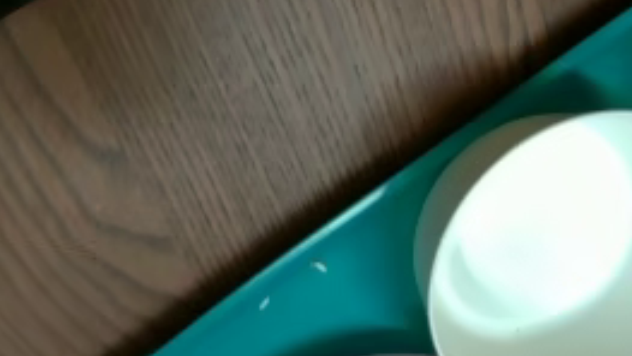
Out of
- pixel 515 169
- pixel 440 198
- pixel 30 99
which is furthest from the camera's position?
pixel 515 169

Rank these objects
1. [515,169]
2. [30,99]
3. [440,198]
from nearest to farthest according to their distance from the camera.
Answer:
[30,99], [440,198], [515,169]

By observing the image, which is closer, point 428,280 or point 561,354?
point 428,280

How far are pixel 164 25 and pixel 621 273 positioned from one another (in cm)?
20.6

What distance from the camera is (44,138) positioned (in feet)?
0.865

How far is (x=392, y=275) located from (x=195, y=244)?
80 millimetres

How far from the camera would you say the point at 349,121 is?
29.2 centimetres

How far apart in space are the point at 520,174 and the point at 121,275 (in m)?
0.157

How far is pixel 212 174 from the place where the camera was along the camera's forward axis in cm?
28.4

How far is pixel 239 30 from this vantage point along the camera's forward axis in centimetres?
27.1

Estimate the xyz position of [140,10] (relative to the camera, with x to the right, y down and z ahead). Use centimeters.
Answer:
(-5.9, -5.6, 26.0)

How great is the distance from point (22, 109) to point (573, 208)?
212mm

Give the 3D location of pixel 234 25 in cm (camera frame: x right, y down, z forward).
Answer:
(-2.9, -5.2, 27.0)

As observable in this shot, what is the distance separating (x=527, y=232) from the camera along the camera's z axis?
0.317 metres

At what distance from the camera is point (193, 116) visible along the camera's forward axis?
0.276m

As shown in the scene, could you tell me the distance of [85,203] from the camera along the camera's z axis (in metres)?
0.274

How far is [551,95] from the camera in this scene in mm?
302

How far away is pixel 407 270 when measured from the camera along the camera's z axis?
314 millimetres

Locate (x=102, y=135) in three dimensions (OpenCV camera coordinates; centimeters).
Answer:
(-7.5, -1.5, 26.9)

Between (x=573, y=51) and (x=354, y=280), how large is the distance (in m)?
0.116

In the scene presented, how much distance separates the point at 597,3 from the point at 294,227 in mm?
141

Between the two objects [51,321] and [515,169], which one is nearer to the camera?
[51,321]
